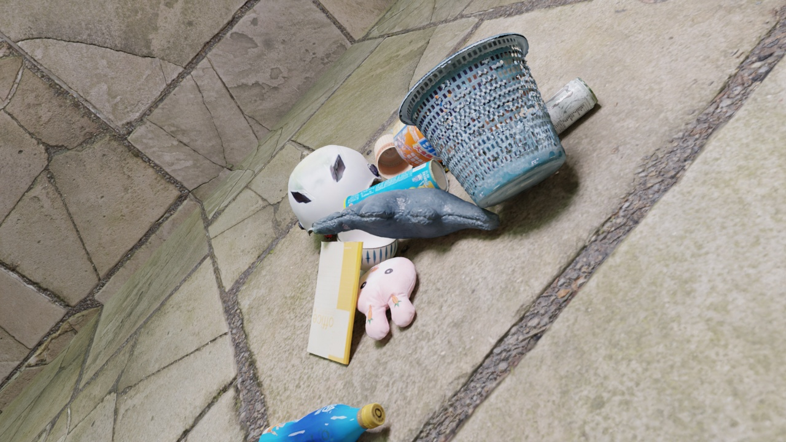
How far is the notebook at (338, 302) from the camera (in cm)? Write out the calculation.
Endpoints: (345, 241), (329, 360)
True size ≈ 21.1 cm
Apparent size = √((345 − 329)² + (360 − 241)²) = 120 px
Focal length ≈ 560 px
Distance = focal length × true size / apparent size = 560 × 21.1 / 120 = 98.5 cm
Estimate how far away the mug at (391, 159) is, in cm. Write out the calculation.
Endpoints: (379, 137), (401, 173)
True size ≈ 9.8 cm
Apparent size = √((401 − 379)² + (173 − 137)²) = 42 px
Distance = focal length × true size / apparent size = 560 × 9.8 / 42 = 130.7 cm
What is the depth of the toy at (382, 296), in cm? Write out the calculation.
Endpoints: (386, 260), (385, 336)
True size ≈ 12.8 cm
Apparent size = √((386 − 385)² + (336 − 260)²) = 76 px
Distance = focal length × true size / apparent size = 560 × 12.8 / 76 = 94.3 cm
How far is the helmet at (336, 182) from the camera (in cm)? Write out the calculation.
Endpoints: (292, 209), (360, 153)
True size ≈ 20.8 cm
Apparent size = √((360 − 292)² + (209 − 153)²) = 88 px
Distance = focal length × true size / apparent size = 560 × 20.8 / 88 = 132.4 cm
